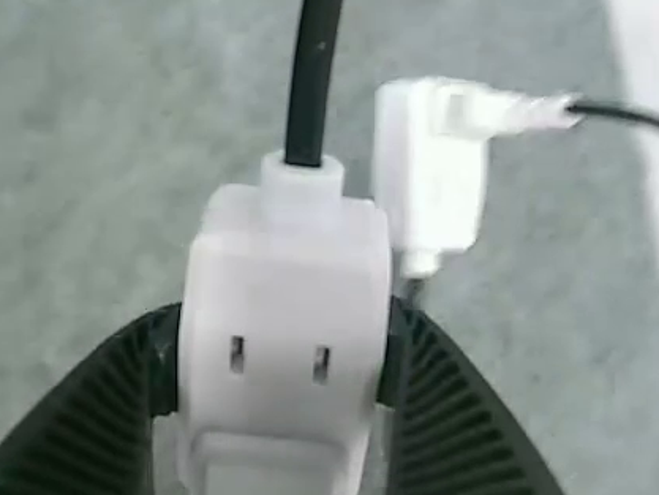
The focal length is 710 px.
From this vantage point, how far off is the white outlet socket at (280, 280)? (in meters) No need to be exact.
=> 0.11
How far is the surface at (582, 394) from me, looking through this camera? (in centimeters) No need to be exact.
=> 29
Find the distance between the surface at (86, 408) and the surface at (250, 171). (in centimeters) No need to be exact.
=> 11
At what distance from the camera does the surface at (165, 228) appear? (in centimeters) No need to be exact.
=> 18
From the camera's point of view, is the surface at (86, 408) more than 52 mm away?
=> yes
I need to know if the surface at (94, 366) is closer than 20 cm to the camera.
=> yes
